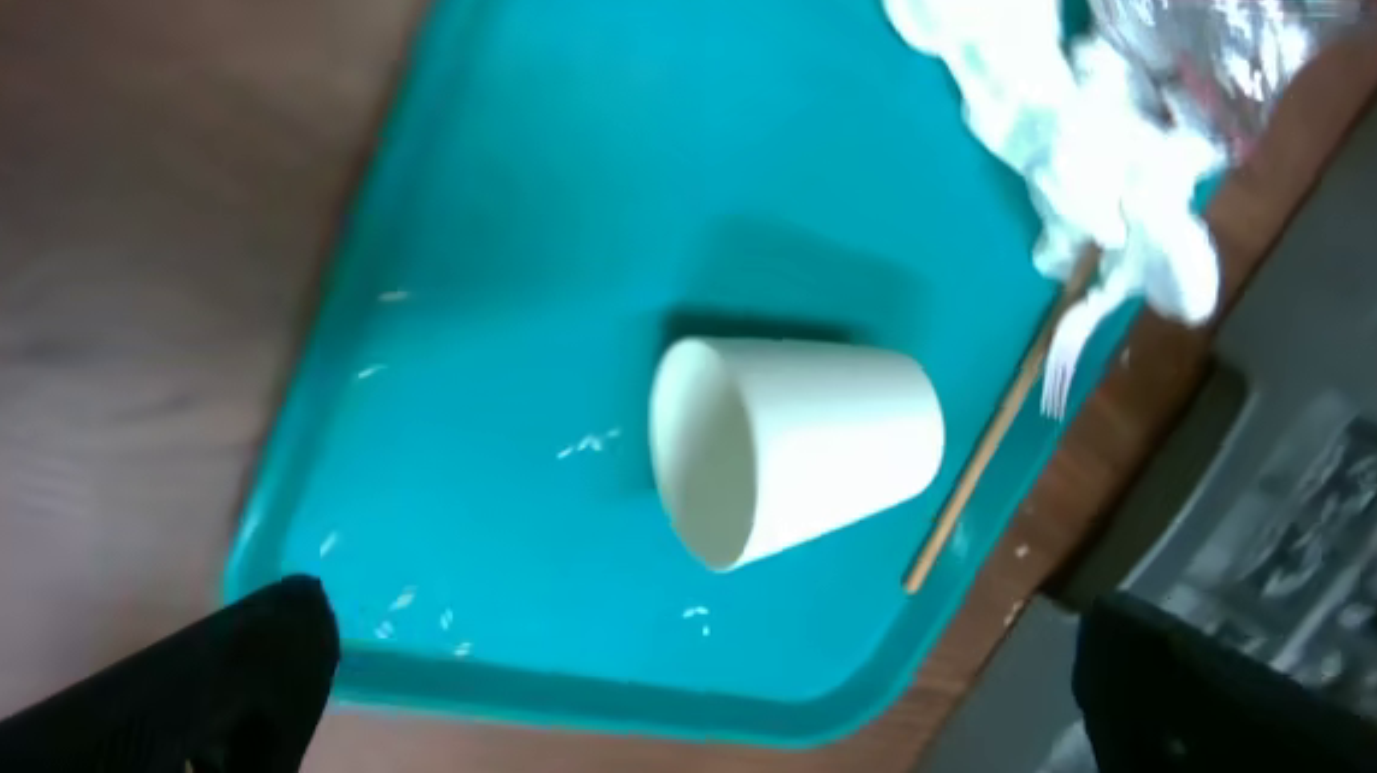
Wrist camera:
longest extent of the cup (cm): 10.3
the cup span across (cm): 6.5
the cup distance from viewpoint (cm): 23.4
